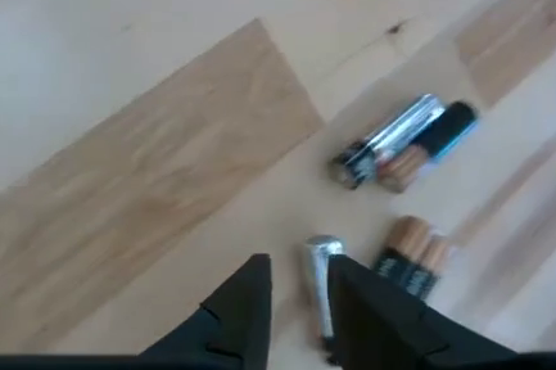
What lateral and vertical jog brings the TCP onto the line toward the silvery-grey battery at x=352, y=165? A rough figure will do.
=> right 1 in, up 1 in
